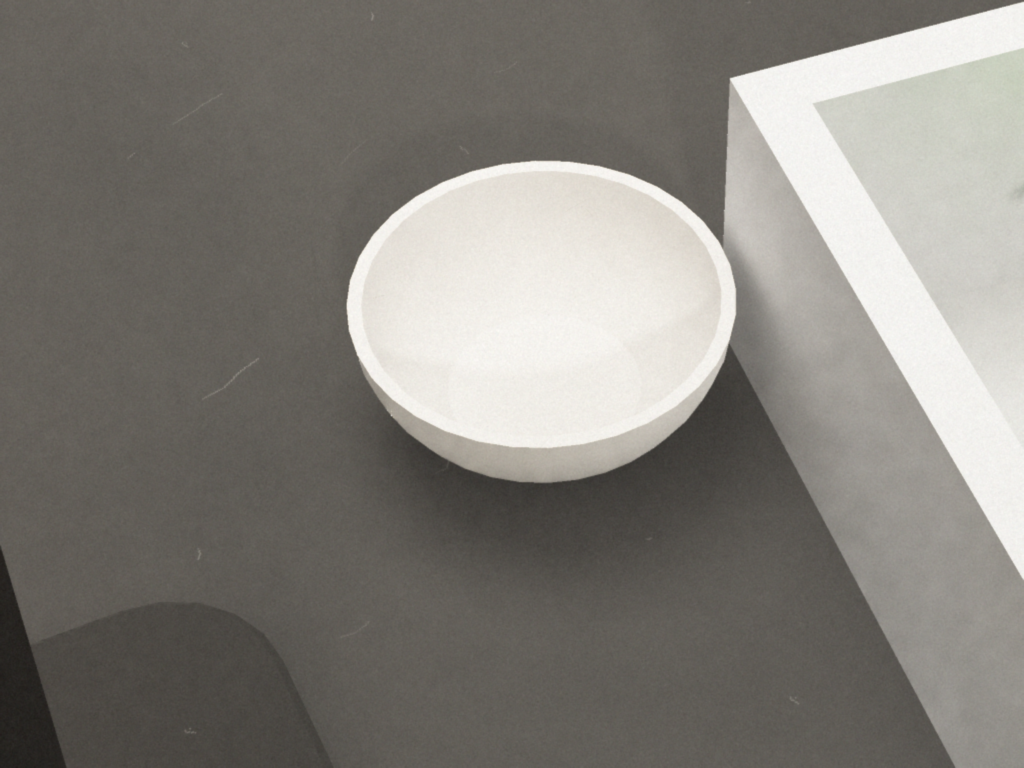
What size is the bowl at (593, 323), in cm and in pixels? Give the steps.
Real span ≈ 8.0 cm
Endpoints: (348, 314), (731, 329)
Apparent span = sqrt((731 - 348)^2 + (329 - 314)^2) = 383 px
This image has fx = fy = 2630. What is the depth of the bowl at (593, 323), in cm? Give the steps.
Distance from the camera = focal length * real span / apparent span = 2630 * 8.0 / 383 = 54.9 cm
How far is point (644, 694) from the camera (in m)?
0.53
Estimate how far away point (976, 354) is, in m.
0.58
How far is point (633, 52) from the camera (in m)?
0.65
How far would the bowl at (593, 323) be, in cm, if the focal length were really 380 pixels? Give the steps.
Distance from the camera = focal length * real span / apparent span = 380 * 8.0 / 383 = 7.9 cm
